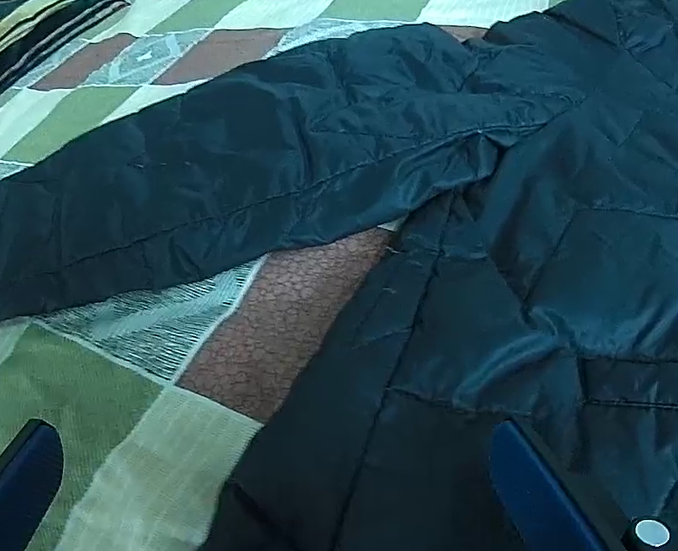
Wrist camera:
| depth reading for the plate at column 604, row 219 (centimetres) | not found |
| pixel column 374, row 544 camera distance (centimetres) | 11.4 |
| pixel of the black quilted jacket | column 653, row 276 |
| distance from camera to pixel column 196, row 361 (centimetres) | 19.5 |
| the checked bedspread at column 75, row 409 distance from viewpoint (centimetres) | 18.5 |
